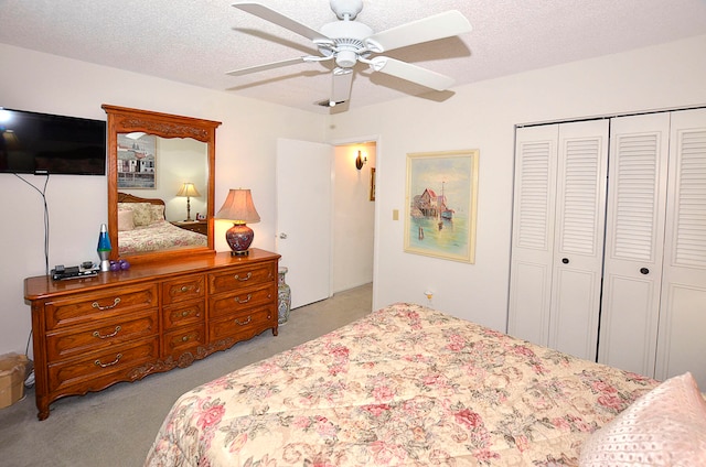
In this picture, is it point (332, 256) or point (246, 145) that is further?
point (332, 256)

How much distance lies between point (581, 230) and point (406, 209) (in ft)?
5.30

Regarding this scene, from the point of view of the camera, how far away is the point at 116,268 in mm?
2791

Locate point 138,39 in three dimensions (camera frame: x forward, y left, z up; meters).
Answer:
(2.34, 1.42, 1.29)

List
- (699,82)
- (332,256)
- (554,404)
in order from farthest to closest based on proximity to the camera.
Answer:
(332,256) > (699,82) > (554,404)

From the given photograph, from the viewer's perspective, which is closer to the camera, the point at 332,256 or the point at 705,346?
the point at 705,346

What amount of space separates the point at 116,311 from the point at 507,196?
10.5 ft

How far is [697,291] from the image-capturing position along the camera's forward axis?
2.30 metres

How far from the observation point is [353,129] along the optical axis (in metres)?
4.28

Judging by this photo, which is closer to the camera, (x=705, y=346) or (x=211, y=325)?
(x=705, y=346)

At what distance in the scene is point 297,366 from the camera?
1648 mm

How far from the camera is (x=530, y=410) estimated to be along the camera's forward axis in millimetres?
1368

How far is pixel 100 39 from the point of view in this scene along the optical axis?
92.4 inches

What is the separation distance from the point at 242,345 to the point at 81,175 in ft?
6.41

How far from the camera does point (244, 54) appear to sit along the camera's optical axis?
2.55 metres

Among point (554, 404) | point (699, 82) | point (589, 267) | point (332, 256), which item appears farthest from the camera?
point (332, 256)

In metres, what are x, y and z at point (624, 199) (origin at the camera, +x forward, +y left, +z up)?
(2.53, -1.95, 0.24)

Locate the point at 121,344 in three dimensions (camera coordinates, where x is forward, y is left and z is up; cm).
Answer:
(251, 164, -79)

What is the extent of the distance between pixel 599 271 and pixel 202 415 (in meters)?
2.81

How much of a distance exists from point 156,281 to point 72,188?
1.02 metres

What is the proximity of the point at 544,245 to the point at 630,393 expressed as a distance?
1.61m

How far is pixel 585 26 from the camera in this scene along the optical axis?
2.09m

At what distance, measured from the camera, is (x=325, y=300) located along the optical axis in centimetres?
468
